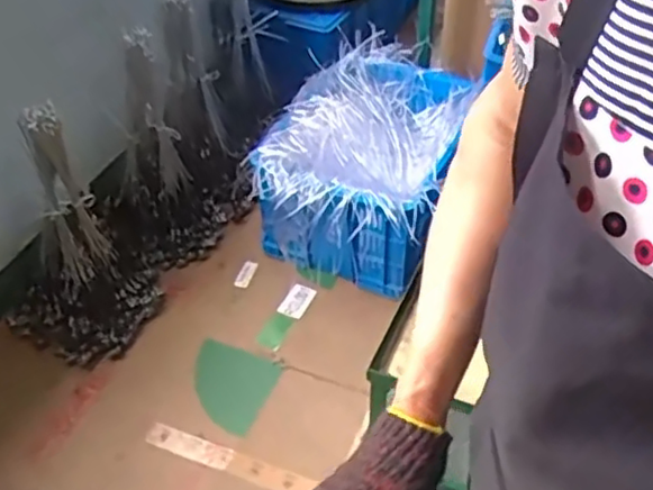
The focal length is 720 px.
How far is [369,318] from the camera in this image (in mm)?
1714

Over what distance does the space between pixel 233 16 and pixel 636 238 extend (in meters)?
1.72

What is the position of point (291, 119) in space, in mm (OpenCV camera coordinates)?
(-81, -292, 1686)

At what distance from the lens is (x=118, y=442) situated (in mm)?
1500

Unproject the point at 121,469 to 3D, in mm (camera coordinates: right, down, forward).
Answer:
(-414, 453, 1467)

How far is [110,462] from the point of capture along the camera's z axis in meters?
1.47

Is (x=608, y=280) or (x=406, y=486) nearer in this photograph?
(x=608, y=280)

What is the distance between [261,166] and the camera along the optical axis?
1597 mm

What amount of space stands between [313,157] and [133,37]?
45.6 cm

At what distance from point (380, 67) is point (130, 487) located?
1.15 metres

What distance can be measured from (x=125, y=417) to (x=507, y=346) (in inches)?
53.98

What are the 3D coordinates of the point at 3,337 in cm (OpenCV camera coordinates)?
(-75.2, 21.6, 169.4)

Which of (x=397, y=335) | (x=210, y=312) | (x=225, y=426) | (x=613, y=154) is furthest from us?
(x=210, y=312)

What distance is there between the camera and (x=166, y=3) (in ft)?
5.28

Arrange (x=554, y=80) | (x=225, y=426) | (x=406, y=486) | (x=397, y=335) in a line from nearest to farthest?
1. (x=554, y=80)
2. (x=406, y=486)
3. (x=397, y=335)
4. (x=225, y=426)

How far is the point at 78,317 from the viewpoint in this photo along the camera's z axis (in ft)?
5.60

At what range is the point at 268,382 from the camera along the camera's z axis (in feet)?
5.60

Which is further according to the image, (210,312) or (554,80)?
(210,312)

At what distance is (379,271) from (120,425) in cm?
65.9

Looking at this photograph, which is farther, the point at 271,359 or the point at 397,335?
the point at 271,359

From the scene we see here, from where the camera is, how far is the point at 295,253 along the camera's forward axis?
166.3 cm

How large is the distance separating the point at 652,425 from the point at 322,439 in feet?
4.32

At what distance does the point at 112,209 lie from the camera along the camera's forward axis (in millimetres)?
1919
